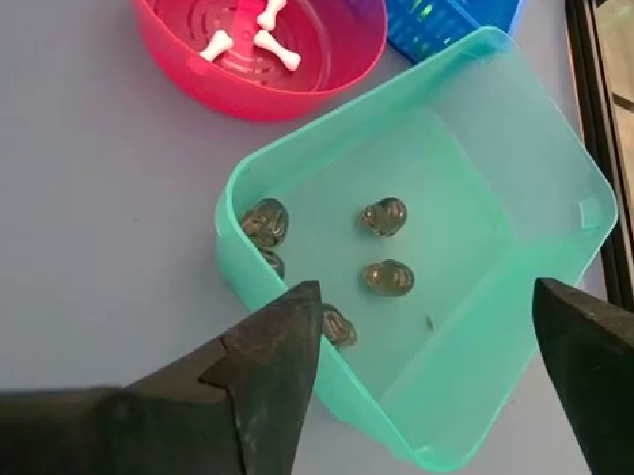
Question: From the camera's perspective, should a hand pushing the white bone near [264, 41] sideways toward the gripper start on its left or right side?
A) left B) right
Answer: A) left

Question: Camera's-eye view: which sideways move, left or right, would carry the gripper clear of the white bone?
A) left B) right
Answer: B) right

